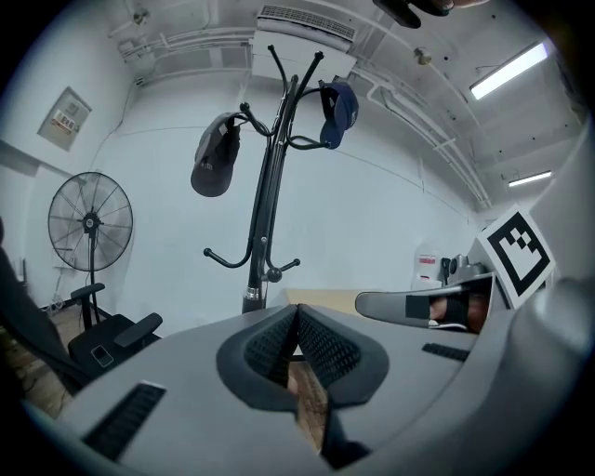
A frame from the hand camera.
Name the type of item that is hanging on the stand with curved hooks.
Caps
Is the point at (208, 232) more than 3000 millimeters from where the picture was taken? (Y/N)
N.
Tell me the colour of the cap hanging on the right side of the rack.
That cap is dark blue.
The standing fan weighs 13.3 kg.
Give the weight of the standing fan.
The standing fan weighs 13.3 kg.
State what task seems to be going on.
Hanging or retrieving caps on a coat rack
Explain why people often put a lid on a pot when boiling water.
A lid traps heat, so the water boils faster and uses less energy.
